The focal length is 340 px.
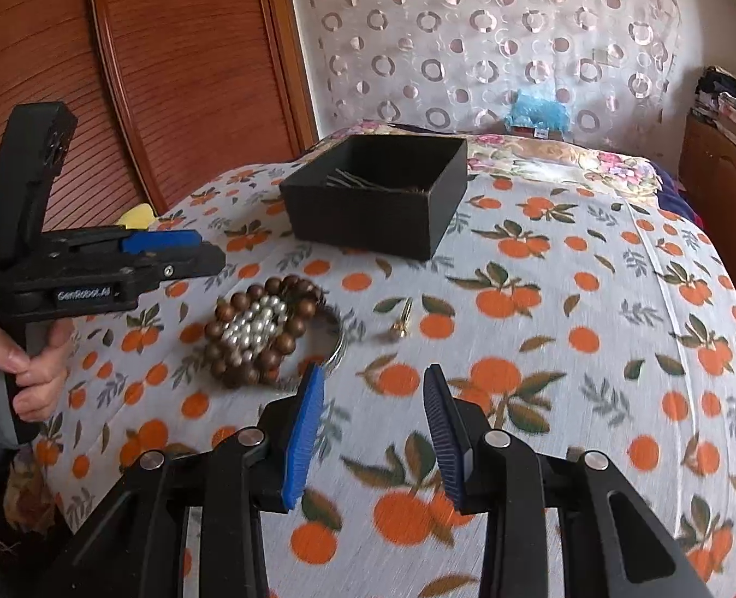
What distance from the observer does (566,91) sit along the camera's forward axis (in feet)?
4.62

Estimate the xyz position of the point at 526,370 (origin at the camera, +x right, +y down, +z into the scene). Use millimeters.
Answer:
(87, 40, 168)

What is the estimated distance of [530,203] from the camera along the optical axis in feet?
0.95

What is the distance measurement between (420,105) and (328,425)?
215.2 centimetres

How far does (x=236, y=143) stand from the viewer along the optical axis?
1.04 metres

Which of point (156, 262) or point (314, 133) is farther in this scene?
point (314, 133)

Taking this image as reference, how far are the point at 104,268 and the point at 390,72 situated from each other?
2188 mm

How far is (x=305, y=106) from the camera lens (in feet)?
6.75

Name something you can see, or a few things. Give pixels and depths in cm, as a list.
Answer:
- bed [594,306]: 18.9 cm

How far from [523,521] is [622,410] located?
0.14 metres

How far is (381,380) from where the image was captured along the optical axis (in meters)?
0.18

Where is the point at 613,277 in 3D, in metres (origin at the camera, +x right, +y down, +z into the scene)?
(0.185, -0.015, 0.204)

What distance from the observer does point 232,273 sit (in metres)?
0.28

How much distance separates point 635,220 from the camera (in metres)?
0.25

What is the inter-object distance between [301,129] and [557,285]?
1.40m

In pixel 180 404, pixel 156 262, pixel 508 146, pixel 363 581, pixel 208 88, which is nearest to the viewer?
pixel 363 581

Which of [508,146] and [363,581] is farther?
[508,146]

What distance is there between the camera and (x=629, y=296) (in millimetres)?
188
